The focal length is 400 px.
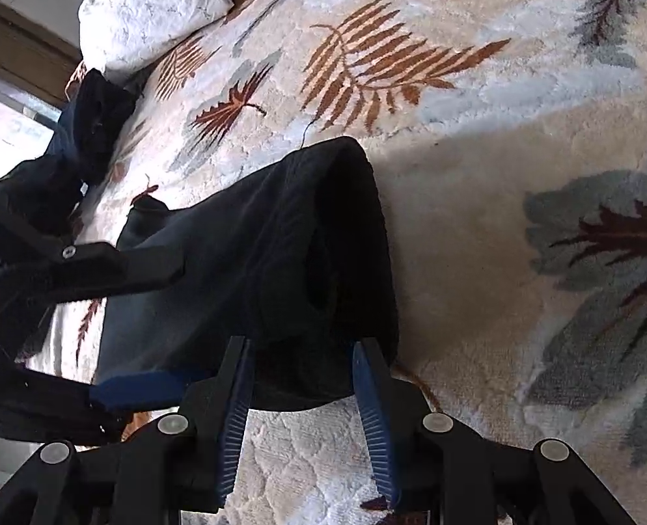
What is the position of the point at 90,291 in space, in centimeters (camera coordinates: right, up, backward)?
(-7.8, -1.1, -11.9)

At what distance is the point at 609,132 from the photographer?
0.138 metres

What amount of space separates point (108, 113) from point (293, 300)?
65.1 centimetres

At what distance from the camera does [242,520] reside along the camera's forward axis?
18.5cm

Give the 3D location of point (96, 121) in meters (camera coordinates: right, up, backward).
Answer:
(-0.388, 0.241, -0.577)

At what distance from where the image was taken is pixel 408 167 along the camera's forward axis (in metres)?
0.207

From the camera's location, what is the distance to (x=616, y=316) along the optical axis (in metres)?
0.118

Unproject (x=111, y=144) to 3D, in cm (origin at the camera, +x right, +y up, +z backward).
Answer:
(-35.9, 19.9, -59.0)

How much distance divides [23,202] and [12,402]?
55.5cm

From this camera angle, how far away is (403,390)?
0.094 metres

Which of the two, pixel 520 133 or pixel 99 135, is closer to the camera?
pixel 520 133

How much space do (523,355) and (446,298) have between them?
4.4cm

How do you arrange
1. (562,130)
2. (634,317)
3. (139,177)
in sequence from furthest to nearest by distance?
(139,177)
(562,130)
(634,317)

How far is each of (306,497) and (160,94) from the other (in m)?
0.583

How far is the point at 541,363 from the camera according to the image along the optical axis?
13.2 centimetres

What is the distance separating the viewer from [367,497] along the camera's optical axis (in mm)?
150

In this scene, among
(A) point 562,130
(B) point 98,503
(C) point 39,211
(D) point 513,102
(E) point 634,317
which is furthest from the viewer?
(C) point 39,211

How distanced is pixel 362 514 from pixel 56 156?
2.333 feet

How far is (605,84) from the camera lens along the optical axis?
0.143 metres

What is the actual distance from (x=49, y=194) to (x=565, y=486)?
708 mm

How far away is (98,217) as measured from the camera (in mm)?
481

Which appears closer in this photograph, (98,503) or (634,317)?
(98,503)

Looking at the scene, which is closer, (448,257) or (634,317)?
(634,317)
